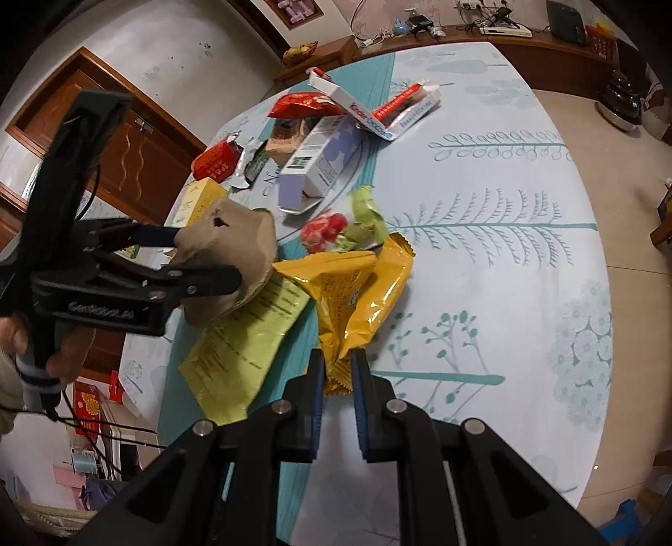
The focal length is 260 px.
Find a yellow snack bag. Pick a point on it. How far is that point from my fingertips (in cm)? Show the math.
Where the fingertips would meet: pixel (338, 360), depth ≈ 12.9 cm
Yellow snack bag: pixel (383, 287), depth ≈ 13.3 cm
Forward = object depth - fingertip depth = 13.3 - 12.9 = 0.4 cm
Right of the fingertips ≈ 2.3 cm
Down from the fingertips ≈ -3.8 cm
Distance = √(forward² + right² + down²) = √(0.4² + 2.3² + (-3.8)²) = 4.5 cm
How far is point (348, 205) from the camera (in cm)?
16.6
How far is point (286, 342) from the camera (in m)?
0.187
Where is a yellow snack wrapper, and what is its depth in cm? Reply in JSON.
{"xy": [334, 279], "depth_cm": 11.8}
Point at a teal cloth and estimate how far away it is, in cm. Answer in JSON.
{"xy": [367, 78], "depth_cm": 28.7}
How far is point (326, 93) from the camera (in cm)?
15.9
